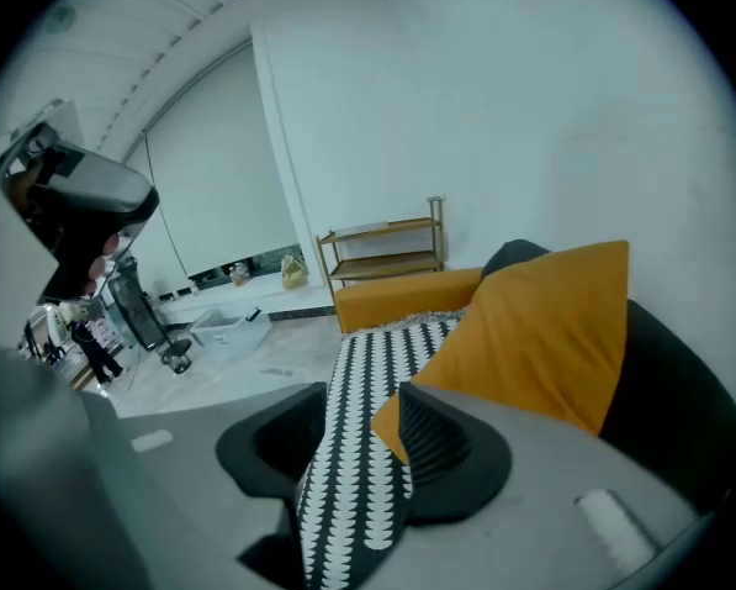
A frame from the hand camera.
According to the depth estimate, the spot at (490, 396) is 8.9 in from the camera.
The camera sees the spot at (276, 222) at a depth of 53.1 in.
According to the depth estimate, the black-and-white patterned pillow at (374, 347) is 24.2 in from the camera.
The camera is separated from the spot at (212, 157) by 42.0 in.
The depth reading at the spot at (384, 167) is 39.3 in.
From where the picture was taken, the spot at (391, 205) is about 43.7 in away.
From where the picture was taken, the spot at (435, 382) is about 13.0 in away.
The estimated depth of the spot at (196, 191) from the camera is 47.5 in.
